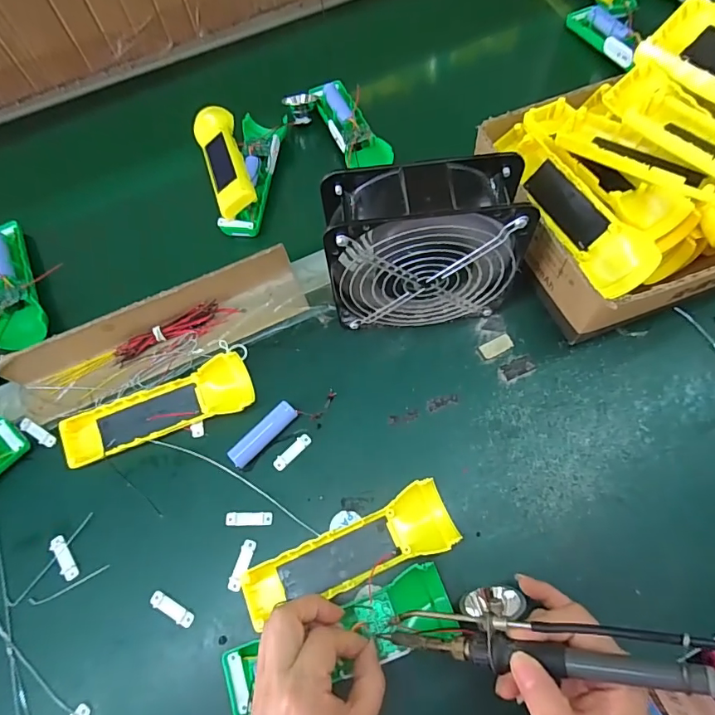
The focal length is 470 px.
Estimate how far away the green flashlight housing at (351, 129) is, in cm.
55.1
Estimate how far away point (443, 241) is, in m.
0.353
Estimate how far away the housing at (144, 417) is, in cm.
40.8
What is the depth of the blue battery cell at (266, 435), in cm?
40.0
